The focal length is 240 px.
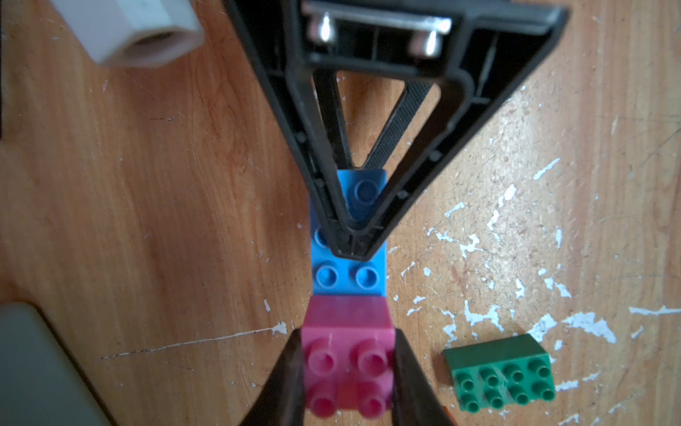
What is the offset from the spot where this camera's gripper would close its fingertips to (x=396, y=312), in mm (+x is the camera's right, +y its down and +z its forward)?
(40, 25, 88)

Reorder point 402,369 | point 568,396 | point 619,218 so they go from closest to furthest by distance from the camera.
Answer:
point 402,369, point 619,218, point 568,396

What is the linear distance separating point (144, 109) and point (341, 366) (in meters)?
0.21

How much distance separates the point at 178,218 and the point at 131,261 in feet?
0.19

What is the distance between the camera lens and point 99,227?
0.20 meters

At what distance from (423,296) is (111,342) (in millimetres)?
272

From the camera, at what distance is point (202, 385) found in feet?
0.69

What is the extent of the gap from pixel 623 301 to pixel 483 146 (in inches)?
5.62

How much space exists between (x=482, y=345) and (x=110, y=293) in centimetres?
30.6

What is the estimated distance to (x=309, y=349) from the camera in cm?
8.2

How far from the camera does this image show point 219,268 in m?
0.19

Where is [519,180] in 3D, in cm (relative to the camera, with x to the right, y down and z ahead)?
(11.8, -1.6, 16.1)

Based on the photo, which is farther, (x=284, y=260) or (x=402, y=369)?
(x=284, y=260)

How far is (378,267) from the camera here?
98 millimetres

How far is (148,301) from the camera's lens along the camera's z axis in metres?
0.20

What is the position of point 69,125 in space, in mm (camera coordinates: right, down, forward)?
(-213, -58, 185)

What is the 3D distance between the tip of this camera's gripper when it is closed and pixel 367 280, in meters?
0.02

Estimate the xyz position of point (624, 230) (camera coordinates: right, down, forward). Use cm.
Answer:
(18.8, 1.6, 16.0)

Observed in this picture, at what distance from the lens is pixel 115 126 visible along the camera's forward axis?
0.596 ft

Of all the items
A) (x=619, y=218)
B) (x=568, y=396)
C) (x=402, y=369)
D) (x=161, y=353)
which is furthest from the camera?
(x=161, y=353)

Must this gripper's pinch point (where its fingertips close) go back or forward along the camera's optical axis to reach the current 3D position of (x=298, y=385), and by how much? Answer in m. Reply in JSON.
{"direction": "back", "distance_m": 0.018}

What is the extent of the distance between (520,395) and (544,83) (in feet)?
0.64

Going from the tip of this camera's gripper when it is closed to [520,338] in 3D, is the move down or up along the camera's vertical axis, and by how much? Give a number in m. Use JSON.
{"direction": "down", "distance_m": 0.039}

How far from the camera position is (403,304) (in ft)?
0.59

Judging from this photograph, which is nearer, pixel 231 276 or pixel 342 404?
pixel 342 404

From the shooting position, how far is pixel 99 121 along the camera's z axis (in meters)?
0.18
